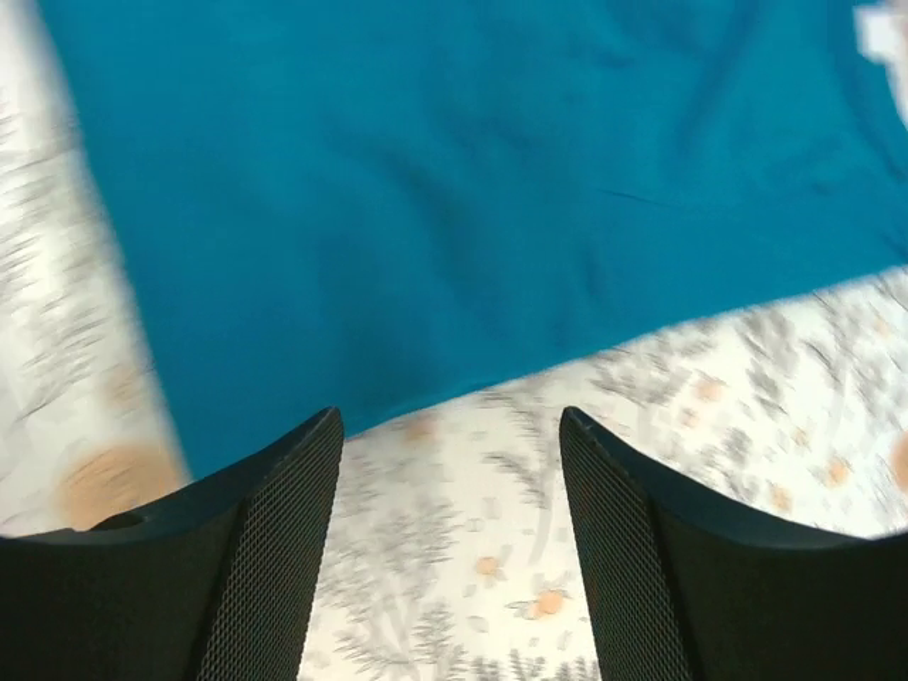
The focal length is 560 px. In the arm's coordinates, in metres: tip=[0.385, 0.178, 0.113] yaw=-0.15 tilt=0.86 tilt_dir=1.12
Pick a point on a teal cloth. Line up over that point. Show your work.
Teal cloth: pixel (386, 209)
Spot straight below the gripper: (379, 378)
Offset right in the picture ~ 0.003 m
Offset up in the picture ~ 0.072 m
Picture right, in the arm's axes = (cos(yaw), sin(yaw)) = (cos(-0.15), sin(-0.15)) = (0.989, -0.149)
Picture up, in the arm's axes = (-sin(yaw), cos(yaw)) = (0.149, 0.989)
Move = offset right * picture right + offset up * picture up = 0.003 * (0.989, -0.149) + 0.072 * (0.149, 0.989) = (0.014, 0.071) m
Target = tip + move = (0.385, 0.178) + (0.014, 0.071) = (0.399, 0.249) m
Distance to move = sqrt(0.014**2 + 0.071**2) = 0.072 m
Lined up before moving (within 0.02 m)? 0.072 >= 0.02, so no
